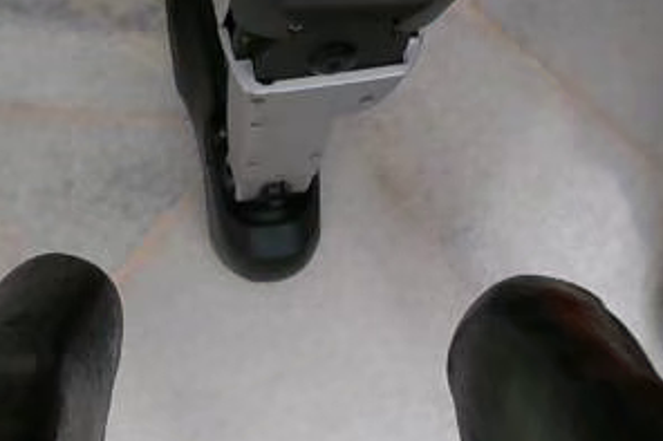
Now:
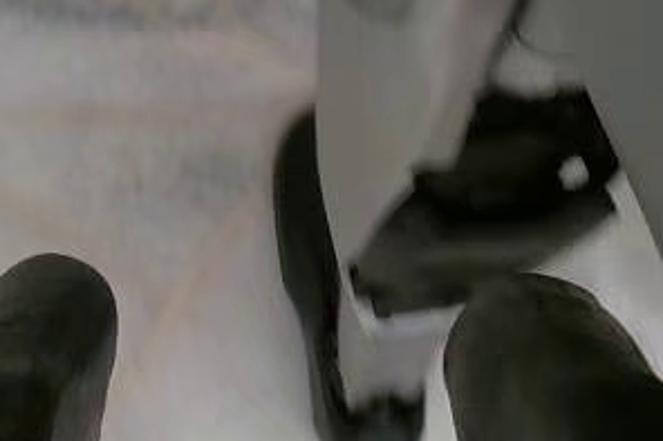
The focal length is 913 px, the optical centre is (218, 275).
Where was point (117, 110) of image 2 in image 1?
[50, 109]
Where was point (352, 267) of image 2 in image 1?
moved
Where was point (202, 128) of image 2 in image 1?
[136, 134]
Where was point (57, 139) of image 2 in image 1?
out of view
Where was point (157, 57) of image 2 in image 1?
[94, 56]
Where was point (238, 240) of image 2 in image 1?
[165, 249]
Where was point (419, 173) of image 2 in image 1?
moved
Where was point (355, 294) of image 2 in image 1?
moved
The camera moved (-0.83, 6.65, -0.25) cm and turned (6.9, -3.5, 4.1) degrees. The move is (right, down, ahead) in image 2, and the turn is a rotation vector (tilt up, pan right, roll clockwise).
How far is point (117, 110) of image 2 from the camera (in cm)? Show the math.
Match in image 1: (50, 109)
Lens distortion: small
Corrected for the turn = (50, 109) rotated by (-6.9, 3.5, -4.1) degrees = (102, 232)
Parallax in y = 232 − 110 = 122 px
Pixels from centre = 232 − 275 = -43 px
Depth = (focal length × move down − pixels from centre × move ahead) ÷ parallax = (913 × 6.65 − (-43) × (-0.25)) ÷ 122 = (6071.45 − 10.75) ÷ 122 = 6060.7 ÷ 122 = 49.7 cm
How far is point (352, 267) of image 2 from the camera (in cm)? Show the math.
Match in image 1: it moved, so can't triangulate
Estimated depth ≈ 29.8 cm
